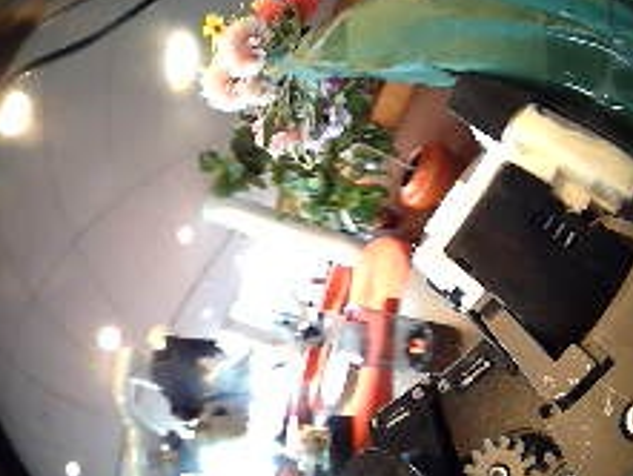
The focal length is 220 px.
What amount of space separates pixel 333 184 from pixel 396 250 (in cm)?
101.2

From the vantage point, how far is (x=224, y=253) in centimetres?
429.0

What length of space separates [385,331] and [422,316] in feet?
0.858

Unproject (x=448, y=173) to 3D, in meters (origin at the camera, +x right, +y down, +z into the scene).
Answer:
(1.062, -0.553, 1.532)

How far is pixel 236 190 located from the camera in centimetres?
170.5

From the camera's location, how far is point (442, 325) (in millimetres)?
398

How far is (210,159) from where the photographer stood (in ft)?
5.273

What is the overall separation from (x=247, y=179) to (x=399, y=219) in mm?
2224

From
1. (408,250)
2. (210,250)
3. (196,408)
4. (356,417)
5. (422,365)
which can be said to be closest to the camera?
(196,408)

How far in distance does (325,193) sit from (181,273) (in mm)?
3076

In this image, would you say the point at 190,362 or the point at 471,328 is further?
the point at 471,328

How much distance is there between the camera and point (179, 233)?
2900mm

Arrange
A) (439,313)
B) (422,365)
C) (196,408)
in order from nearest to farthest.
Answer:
(196,408)
(422,365)
(439,313)

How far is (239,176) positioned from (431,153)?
1523 mm

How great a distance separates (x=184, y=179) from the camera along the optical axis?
272.3cm

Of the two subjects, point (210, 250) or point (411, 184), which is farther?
point (210, 250)

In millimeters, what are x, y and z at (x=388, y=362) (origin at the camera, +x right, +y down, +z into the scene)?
(126, 233, 349)

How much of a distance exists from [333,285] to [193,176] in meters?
2.840

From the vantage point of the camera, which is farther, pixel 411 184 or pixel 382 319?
pixel 411 184

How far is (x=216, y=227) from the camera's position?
395.7cm

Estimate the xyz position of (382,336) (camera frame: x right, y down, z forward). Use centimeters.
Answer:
(11.6, 18.1, 35.7)

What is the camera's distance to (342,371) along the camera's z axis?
1852 millimetres

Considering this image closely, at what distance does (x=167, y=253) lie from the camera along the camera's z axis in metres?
2.698
